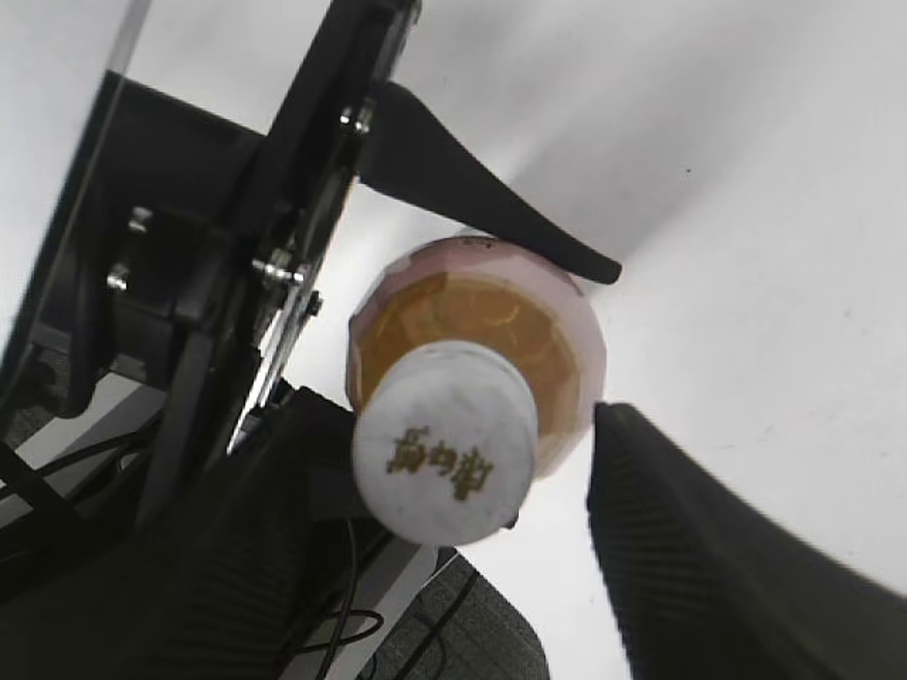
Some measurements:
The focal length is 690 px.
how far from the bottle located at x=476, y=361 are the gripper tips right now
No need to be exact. around 2 cm
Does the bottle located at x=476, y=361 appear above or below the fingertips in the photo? above
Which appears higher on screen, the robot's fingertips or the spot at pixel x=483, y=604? the robot's fingertips
